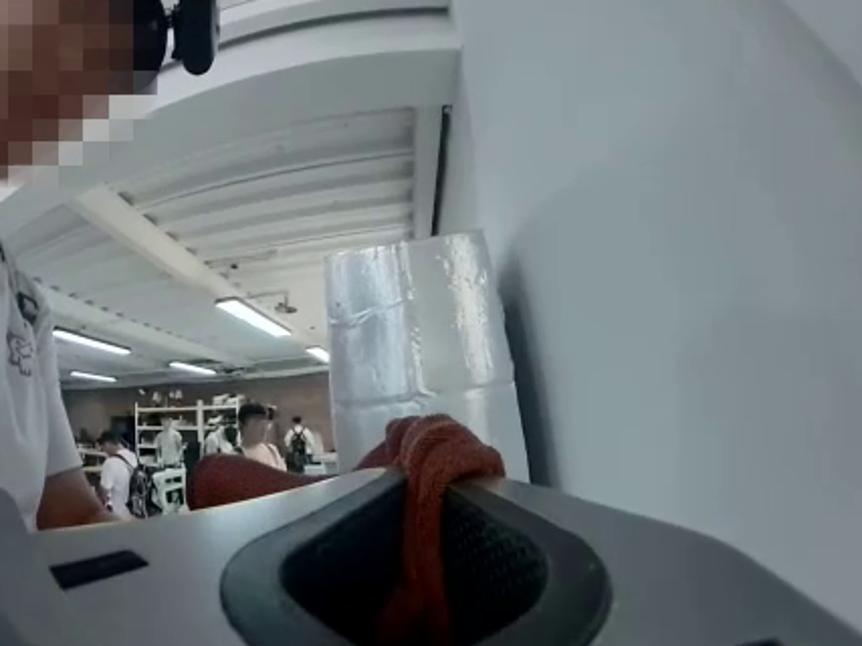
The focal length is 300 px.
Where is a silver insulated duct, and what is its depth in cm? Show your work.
Position in the image: (410, 340)
Endpoints: (327, 379), (508, 353)
Size in pixels = √((508 − 327)² + (379 − 353)²) = 183 px
Physical size ≈ 35.5 cm
Distance = focal length × physical size ÷ size in pixels = 300 × 35.5 ÷ 183 = 58.2 cm
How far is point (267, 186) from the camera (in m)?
1.636
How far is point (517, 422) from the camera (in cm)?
52.6
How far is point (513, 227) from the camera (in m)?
0.668
